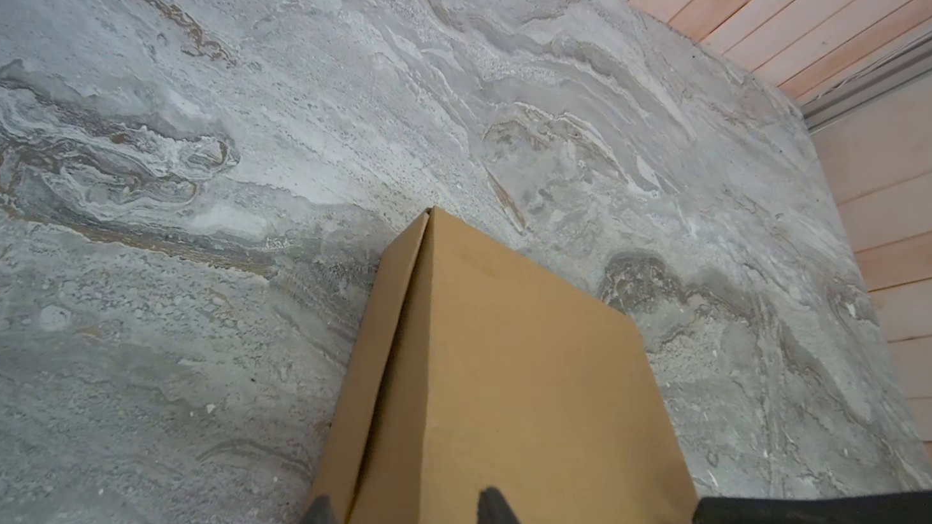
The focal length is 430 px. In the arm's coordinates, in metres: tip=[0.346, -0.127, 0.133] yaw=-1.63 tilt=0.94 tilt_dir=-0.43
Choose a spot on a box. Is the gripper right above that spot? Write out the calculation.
Box: at (522, 374)
Where the gripper would land: (293, 482)
Gap right in the picture ≈ 0.075 m
Gap up in the picture ≈ 0.038 m
Picture right, in the arm's axes = (cos(yaw), sin(yaw)) = (cos(-1.63), sin(-1.63)) = (-0.059, -0.998)
Picture up, in the arm's axes = (-sin(yaw), cos(yaw)) = (0.998, -0.059)
Move = gap right × picture right + gap up × picture up = 0.075 × (-0.059, -0.998) + 0.038 × (0.998, -0.059) = (0.033, -0.077) m
New position = tip + move = (0.346, -0.127) + (0.033, -0.077) = (0.379, -0.204) m
Length of the move = √(0.033² + (-0.077)²) = 0.084 m
Lined up (within 0.02 m)? 0.084 ≥ 0.02, so no
